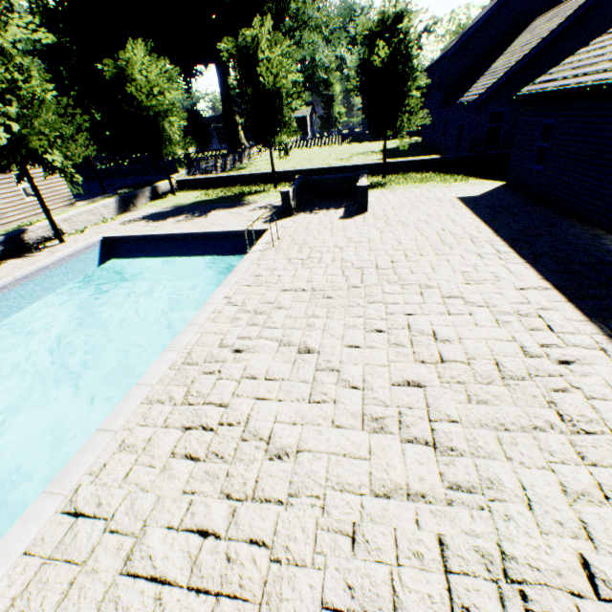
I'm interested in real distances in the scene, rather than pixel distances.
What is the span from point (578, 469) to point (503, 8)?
3344 centimetres

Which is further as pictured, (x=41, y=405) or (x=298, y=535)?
(x=41, y=405)

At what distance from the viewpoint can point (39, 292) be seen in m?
10.6

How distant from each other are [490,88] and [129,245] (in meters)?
21.1

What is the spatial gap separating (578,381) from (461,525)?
109 inches

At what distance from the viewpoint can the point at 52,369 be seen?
8.99 meters

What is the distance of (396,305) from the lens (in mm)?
6199

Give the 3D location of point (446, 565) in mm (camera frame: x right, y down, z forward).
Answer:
(1197, 2219, 2615)

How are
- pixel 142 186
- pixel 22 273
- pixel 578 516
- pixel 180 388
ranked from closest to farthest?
pixel 578 516 < pixel 180 388 < pixel 22 273 < pixel 142 186

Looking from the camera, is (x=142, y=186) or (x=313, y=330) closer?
(x=313, y=330)

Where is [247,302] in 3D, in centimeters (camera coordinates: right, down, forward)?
(-133, -8, 691)

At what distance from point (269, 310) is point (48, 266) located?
958cm

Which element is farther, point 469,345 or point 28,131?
point 28,131

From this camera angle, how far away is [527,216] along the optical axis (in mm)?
10031

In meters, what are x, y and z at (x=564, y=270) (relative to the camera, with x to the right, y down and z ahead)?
(5.72, -0.79, 6.77)

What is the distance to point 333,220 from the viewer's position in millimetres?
11867

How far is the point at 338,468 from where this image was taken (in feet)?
11.3

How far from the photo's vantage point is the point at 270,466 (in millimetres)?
3531

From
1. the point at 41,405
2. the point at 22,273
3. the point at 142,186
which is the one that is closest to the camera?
the point at 41,405

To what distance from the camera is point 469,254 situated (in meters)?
7.95

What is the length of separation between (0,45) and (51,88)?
1.99 meters

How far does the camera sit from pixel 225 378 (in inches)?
191

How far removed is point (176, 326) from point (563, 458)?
34.6ft
